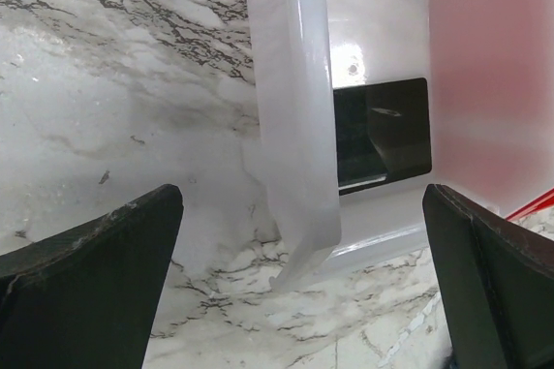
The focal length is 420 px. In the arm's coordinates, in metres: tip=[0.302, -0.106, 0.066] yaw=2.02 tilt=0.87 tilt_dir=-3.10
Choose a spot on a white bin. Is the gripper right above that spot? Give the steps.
White bin: at (339, 29)
Spot straight below the gripper: (304, 194)
Offset right in the image ~ 0.041 m
Offset up in the image ~ 0.068 m
Image right, in the arm's axes = (cos(yaw), sin(yaw)) = (cos(2.02), sin(2.02)) = (-0.434, 0.901)
Image up, in the arm's axes = (-sin(yaw), cos(yaw)) = (-0.901, -0.434)
Move = offset right * image right + offset up * image up = 0.041 * (-0.434, 0.901) + 0.068 * (-0.901, -0.434) = (-0.079, 0.007) m
New position = tip + move = (0.302, -0.106) + (-0.079, 0.007) = (0.223, -0.099) m
Length of the move = sqrt((-0.079)**2 + 0.007**2) = 0.079 m
Lined up (within 0.02 m)? 0.079 >= 0.02, so no
